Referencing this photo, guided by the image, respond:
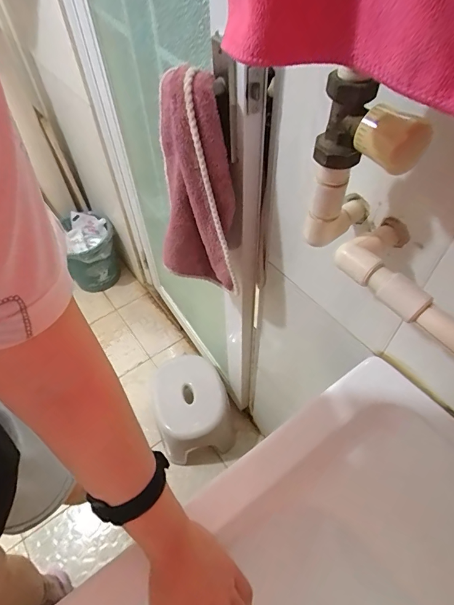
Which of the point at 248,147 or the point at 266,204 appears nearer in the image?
the point at 248,147

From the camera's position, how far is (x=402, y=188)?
0.427 m

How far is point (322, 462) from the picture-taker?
46.9 cm

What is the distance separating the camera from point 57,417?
0.277 m

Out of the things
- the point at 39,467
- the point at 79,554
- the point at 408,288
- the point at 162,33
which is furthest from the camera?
the point at 79,554

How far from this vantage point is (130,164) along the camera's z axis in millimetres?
1084

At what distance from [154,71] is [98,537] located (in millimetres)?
1216

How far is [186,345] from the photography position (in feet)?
4.827

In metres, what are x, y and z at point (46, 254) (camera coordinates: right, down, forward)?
(-0.113, -0.030, 0.235)

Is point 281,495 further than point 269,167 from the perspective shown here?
No

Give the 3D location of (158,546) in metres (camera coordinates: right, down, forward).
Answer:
(-0.064, 0.227, 0.349)

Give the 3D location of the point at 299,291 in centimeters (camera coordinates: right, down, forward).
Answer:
(12.2, -1.8, 63.4)

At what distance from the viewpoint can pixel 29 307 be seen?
0.745 ft

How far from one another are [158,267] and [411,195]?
3.522 ft

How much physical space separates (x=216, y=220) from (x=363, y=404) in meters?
0.329

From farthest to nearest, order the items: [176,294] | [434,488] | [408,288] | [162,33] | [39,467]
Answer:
1. [176,294]
2. [162,33]
3. [39,467]
4. [434,488]
5. [408,288]

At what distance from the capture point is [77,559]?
1071 millimetres

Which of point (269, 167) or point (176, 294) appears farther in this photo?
point (176, 294)

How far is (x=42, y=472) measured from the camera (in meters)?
0.524

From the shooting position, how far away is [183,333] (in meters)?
1.478

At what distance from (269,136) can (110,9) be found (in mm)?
508

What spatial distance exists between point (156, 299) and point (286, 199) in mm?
1129

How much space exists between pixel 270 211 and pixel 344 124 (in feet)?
0.954
